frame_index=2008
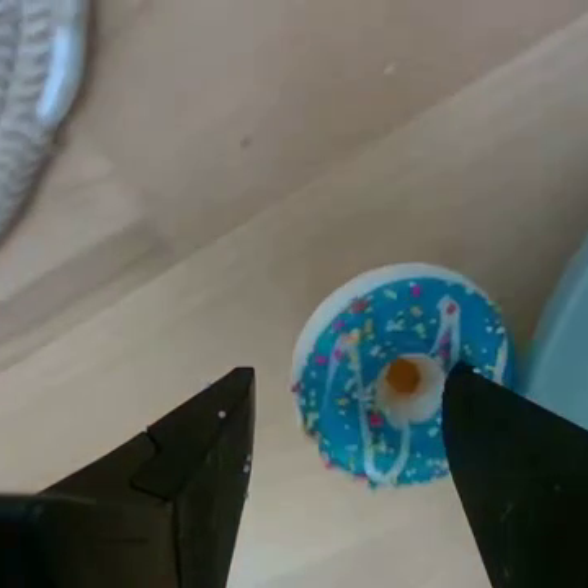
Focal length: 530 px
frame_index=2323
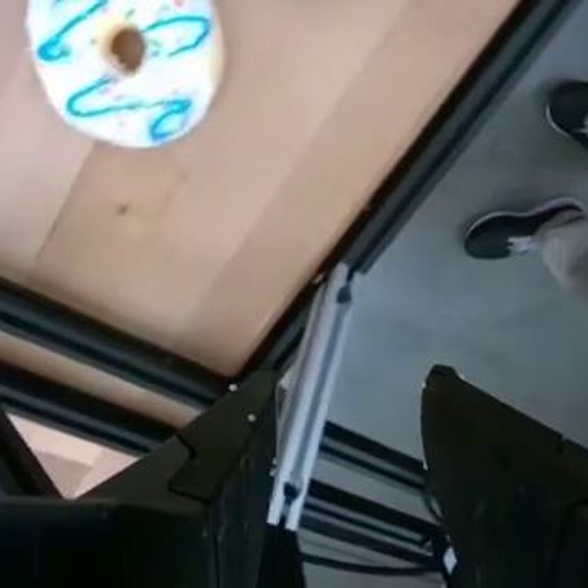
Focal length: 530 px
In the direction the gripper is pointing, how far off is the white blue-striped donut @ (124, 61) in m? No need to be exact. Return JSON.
{"estimate_m": 0.15}
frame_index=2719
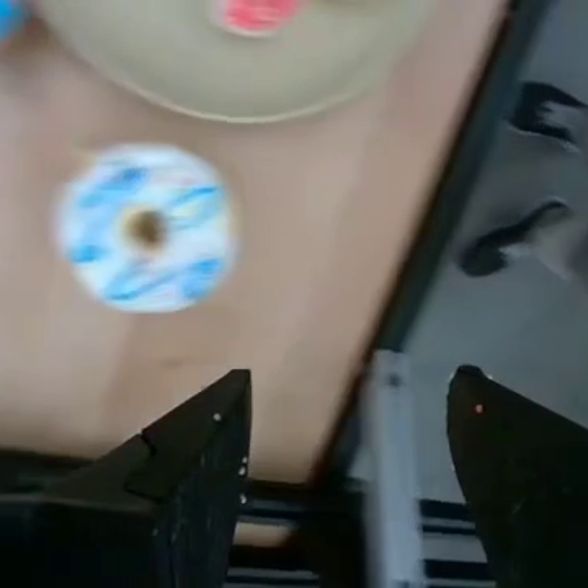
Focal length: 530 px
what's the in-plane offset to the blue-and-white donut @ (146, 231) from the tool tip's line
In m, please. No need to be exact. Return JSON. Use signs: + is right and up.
{"right_m": -0.08, "up_m": 0.00}
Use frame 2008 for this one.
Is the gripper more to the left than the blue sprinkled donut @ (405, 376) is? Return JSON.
{"estimate": true}
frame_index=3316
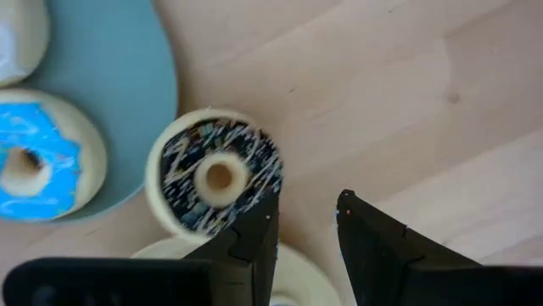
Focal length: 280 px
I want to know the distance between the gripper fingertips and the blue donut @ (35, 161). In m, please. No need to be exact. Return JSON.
{"estimate_m": 0.17}
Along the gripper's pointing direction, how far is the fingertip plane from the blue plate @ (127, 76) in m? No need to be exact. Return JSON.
{"estimate_m": 0.08}
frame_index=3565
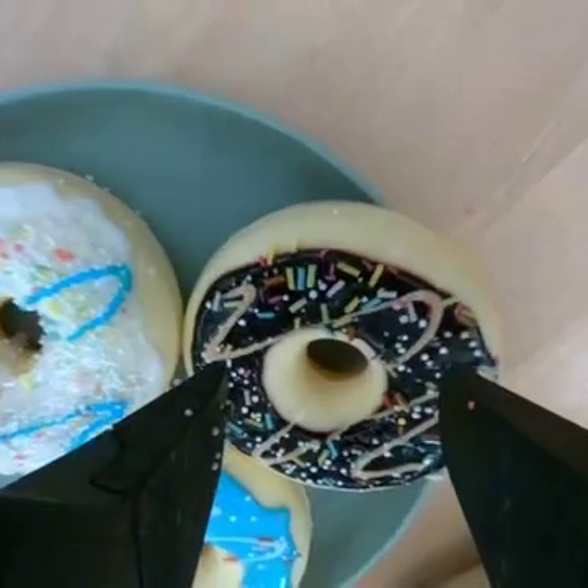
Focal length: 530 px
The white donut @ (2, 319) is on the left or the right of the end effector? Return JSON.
{"estimate": "left"}
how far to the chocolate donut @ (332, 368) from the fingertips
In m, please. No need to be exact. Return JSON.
{"estimate_m": 0.02}
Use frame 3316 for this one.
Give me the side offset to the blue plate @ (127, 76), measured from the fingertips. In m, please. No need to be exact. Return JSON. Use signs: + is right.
{"right_m": -0.10}
